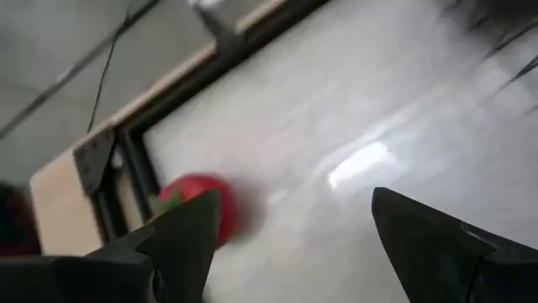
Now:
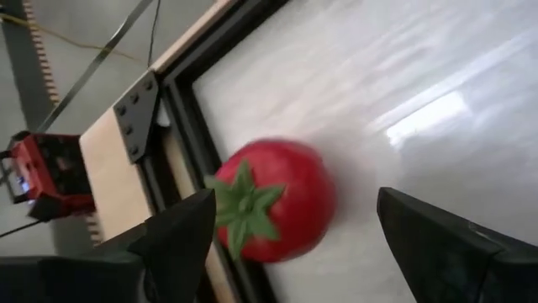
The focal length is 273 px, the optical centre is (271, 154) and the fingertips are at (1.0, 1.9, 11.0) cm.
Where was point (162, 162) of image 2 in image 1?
[112, 197]
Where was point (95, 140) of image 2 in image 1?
[48, 178]
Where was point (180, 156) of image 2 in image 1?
[130, 191]
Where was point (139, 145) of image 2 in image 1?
[94, 183]
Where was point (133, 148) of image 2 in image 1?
[88, 185]
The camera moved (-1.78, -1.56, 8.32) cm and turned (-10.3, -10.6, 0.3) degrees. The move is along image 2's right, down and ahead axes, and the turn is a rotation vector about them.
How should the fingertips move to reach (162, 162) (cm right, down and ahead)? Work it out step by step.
Match in image 1: (112, 197)
Lens distortion: small
Without the rotation = (112, 197) rotated by (10.3, 10.6, -0.3) degrees = (175, 147)
Parallax in y = 147 - 162 = -15 px
Pixels from centre = 147 - 154 = -7 px
Depth = (focal length · move down - pixels from centre · move ahead) / parallax = (273 · (-1.56) - (-7) · 8.32) / (-15) = (-425.88 - (-58.24)) / (-15) = -367.64 / (-15) = 24.5 cm
Right of the camera = (x - centre x) · depth / focal length = (162 - 271) · 24.5 / 273 = -9.8 cm
Down from the camera = (y - centre y) · depth / focal length = (162 - 154) · 24.5 / 273 = 0.7 cm
Offset = (right, down, depth) - fingertips = (-9.8, 0.7, 24.5) - (1.0, 1.9, 11.0) = (-10.8, -1.2, 13.5) cm
Would closing now pinch that exact spot? no
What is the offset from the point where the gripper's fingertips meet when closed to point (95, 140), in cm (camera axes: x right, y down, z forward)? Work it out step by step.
Match in image 1: (48, 178)
Lens distortion: small
Without the rotation = (48, 178) rotated by (10.3, 10.6, -0.3) degrees = (122, 130)
Parallax in x = 122 - 95 = 27 px
Pixels from centre = 122 - 271 = -149 px
Depth = (focal length · move right - pixels from centre · move ahead) / parallax = (273 · (-1.78) - (-149) · 8.32) / 27 = (-485.94 - (-1239.68)) / 27 = 753.74 / 27 = 27.9 cm
Right of the camera ≈ -18.2 cm
Down from the camera ≈ -1.5 cm
Offset = (right, down, depth) - fingertips = (-18.2, -1.5, 27.9) - (1.0, 1.9, 11.0) = (-19.2, -3.4, 16.9) cm
Would closing now pinch that exact spot? no
